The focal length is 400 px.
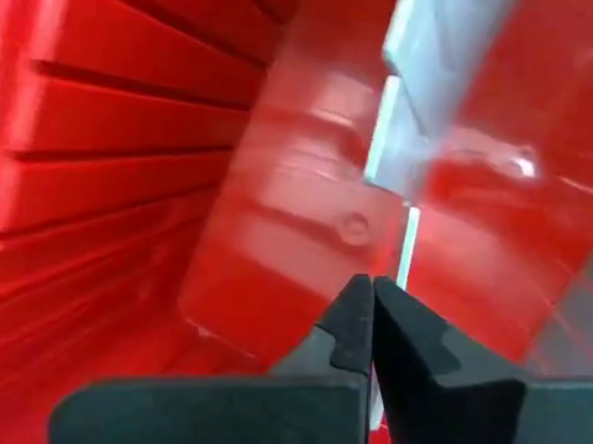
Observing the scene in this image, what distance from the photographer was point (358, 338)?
6.9 cm

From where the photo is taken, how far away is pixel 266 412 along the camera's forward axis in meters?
0.037

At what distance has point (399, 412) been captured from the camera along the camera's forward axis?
7.6 cm

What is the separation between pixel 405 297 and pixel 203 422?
0.061m

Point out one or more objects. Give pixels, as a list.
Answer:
- bent divider (409, 247)

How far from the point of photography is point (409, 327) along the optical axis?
0.073 meters

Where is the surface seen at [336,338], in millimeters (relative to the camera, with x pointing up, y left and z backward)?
(-20, -7, -70)

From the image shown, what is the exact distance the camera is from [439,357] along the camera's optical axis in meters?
0.062

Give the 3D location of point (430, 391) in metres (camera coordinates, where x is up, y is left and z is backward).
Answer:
(-0.026, -0.020, -0.059)

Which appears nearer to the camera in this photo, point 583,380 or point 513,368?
point 583,380

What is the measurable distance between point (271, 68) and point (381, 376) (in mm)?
217

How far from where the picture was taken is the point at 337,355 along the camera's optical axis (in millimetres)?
64

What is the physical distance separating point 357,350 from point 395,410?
0.024 meters

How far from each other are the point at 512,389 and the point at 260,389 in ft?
0.078

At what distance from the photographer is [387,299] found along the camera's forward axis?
0.289 feet

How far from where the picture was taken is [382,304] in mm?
87
